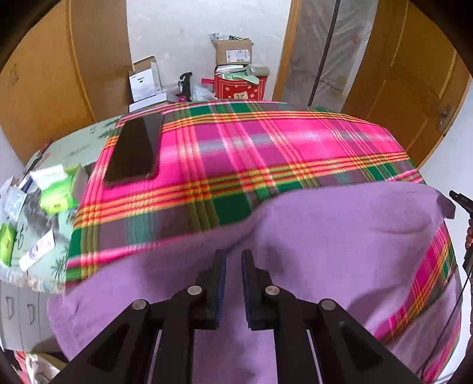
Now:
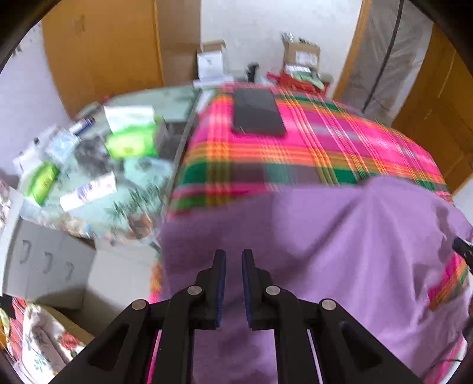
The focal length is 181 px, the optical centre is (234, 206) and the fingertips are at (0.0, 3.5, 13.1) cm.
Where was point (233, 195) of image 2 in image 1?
[99, 264]
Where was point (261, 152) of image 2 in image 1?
[127, 208]
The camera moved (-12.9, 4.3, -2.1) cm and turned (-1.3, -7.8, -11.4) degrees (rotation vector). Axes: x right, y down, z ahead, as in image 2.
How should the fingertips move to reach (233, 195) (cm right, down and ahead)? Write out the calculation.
Same point in image 1: (99, 264)
Lens distortion: too large to triangulate
Estimated depth: about 18.4 cm
Right of the camera = (x - centre x) * depth / focal length = (233 - 234) * 18.4 / 181 = -0.1 cm
Down from the camera = (y - centre y) * depth / focal length = (195 - 206) * 18.4 / 181 = -1.1 cm
Offset = (right, down, depth) - fingertips = (-0.1, -1.1, 18.4) - (0.0, 3.5, 13.1) = (-0.1, -4.6, 5.3) cm
Would the fingertips close on that exact spot? no
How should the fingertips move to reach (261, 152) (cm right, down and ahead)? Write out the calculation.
Same point in image 1: (127, 208)
Lens distortion: too large to triangulate
Estimated depth: about 21.8 cm
Right of the camera: about 3.4 cm
Down from the camera: about -6.8 cm
Offset = (right, down, depth) - fingertips = (3.4, -6.8, 21.8) - (0.0, 3.5, 13.1) = (3.4, -10.3, 8.7) cm
Would the fingertips close on that exact spot? no
